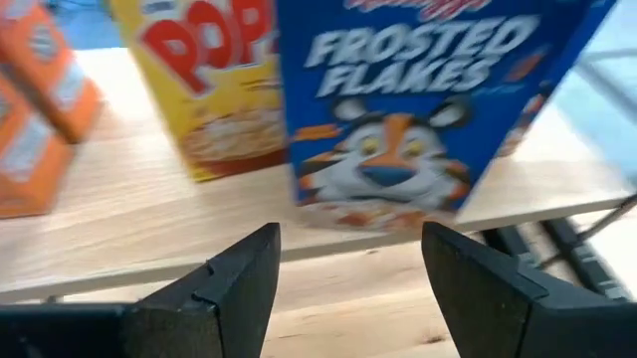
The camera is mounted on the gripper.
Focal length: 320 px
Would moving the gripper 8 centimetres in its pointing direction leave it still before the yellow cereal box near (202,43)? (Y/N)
N.
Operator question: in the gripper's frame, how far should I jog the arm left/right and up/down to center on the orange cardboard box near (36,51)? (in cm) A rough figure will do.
Left 15 centimetres, up 6 centimetres.
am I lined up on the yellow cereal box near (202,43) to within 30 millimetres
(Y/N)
N.
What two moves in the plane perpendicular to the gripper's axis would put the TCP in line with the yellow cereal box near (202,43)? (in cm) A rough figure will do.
Left 6 centimetres, up 6 centimetres.
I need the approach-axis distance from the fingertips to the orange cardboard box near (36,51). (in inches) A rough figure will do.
Approximately 3 inches.
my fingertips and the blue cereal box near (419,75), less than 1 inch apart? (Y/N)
N.
